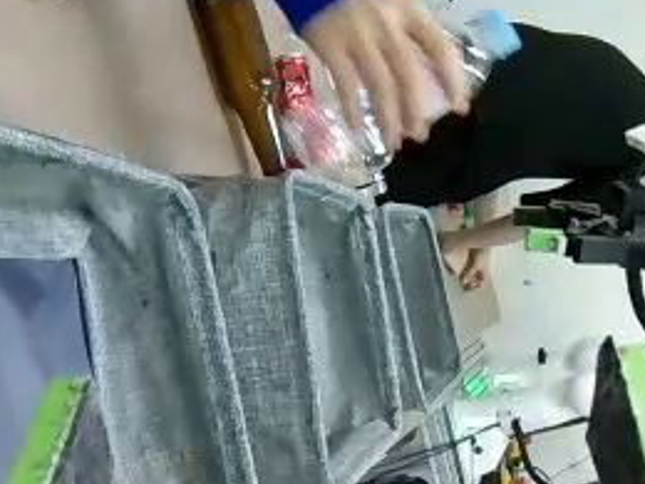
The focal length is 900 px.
The surface at (351, 259) sits 847 millimeters from the camera.
Between the surface at (120, 80) and the surface at (584, 301), the one lying at greater depth is the surface at (584, 301).
The distance from the camera to the surface at (117, 336) is 516 millimeters.
Measured from the camera, the surface at (172, 445) is 521 millimeters away.
The surface at (21, 204) sits 451 millimeters from the camera.
The depth of the surface at (147, 78) is 677 millimeters.
